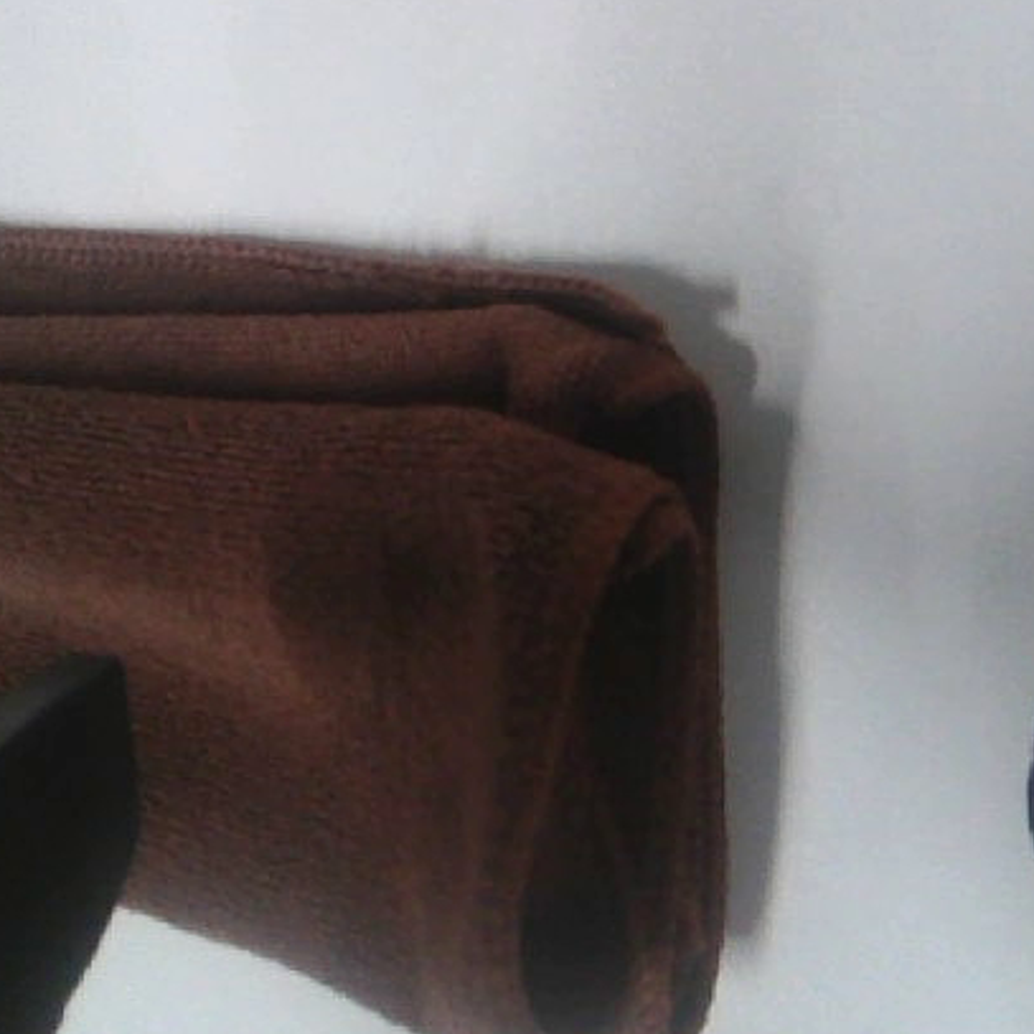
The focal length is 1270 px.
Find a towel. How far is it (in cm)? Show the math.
Pixel: (153, 433)
Endpoints: (223, 937), (258, 240)
Size in pixels = sqrt((258 - 223)^2 + (937 - 240)^2) = 698 px
Actual size ≈ 9.4 cm
Distance from the camera = focal length * actual size / size in pixels = 1270 * 9.4 / 698 = 17.1 cm
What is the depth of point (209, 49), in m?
0.192
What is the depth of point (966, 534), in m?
0.159
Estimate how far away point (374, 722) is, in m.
0.151
